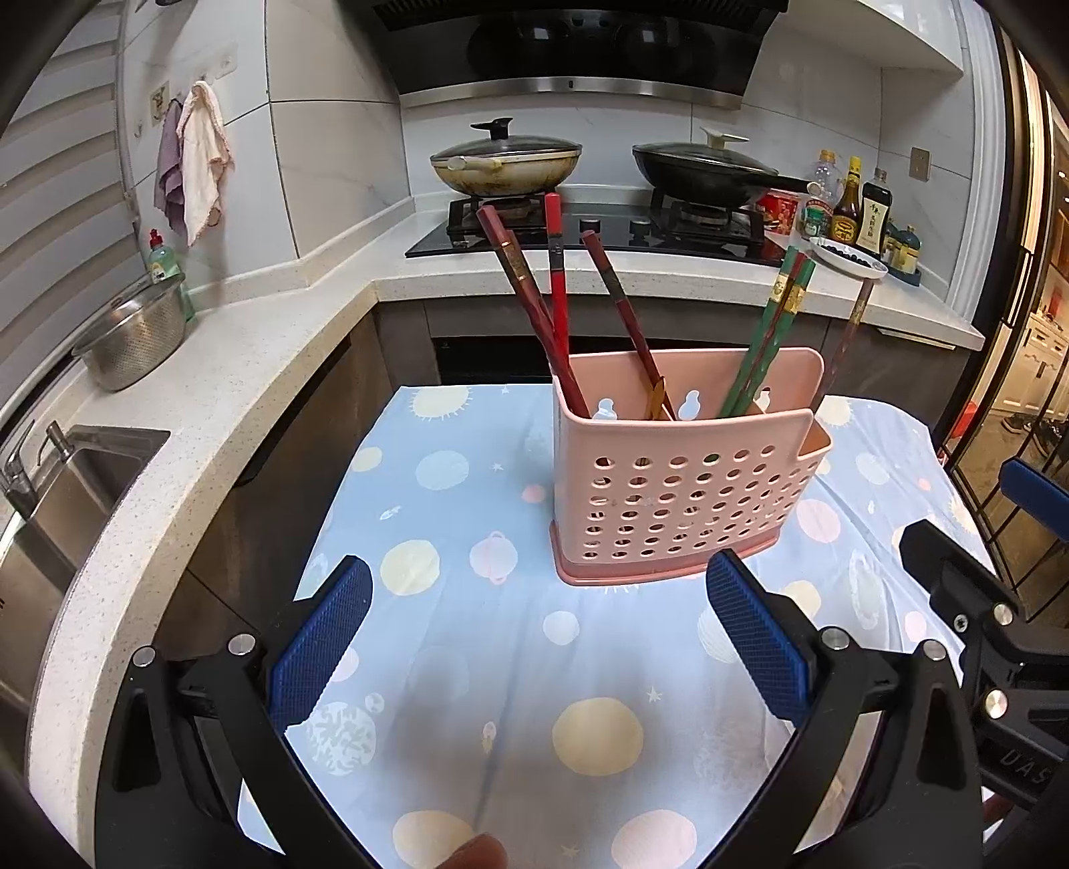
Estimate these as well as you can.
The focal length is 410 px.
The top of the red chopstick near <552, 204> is 23 cm above the table.
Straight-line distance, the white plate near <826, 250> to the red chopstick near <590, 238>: 78 cm.
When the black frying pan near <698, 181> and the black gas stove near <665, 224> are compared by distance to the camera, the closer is the black frying pan.
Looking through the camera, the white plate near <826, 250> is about 63 cm away.
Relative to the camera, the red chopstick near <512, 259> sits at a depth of 18 cm.
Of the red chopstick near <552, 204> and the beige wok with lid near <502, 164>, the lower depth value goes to the red chopstick.
